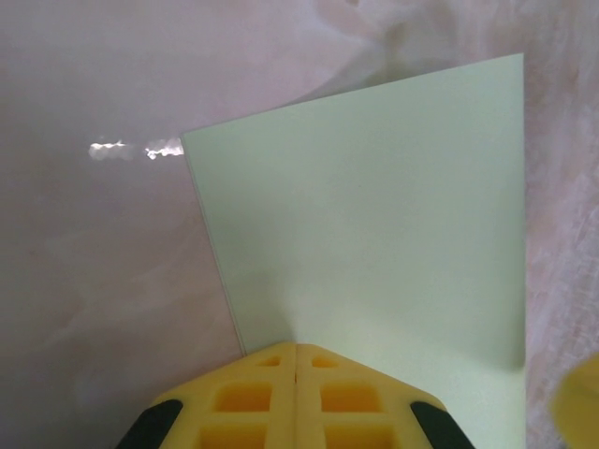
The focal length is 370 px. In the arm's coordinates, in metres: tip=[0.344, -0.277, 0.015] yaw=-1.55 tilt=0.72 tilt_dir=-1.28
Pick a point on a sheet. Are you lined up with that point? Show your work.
Sheet: pixel (375, 234)
Spot straight below the gripper: (293, 359)
Error right in the picture ≈ 0.022 m
Error up in the picture ≈ 0.031 m
Picture right, in the arm's axes = (cos(yaw), sin(yaw)) = (cos(-1.55), sin(-1.55)) = (0.021, -1.000)
Picture up, in the arm's axes = (-sin(yaw), cos(yaw)) = (1.000, 0.021)
Move = error right × picture right + error up × picture up = 0.022 × (0.021, -1.000) + 0.031 × (1.000, 0.021) = (0.031, -0.021) m
Target = tip + move = (0.344, -0.277) + (0.031, -0.021) = (0.375, -0.298) m
Length of the move = √(0.031² + (-0.021)²) = 0.037 m
Lined up (within 0.02 m)? 0.037 ≥ 0.02, so no
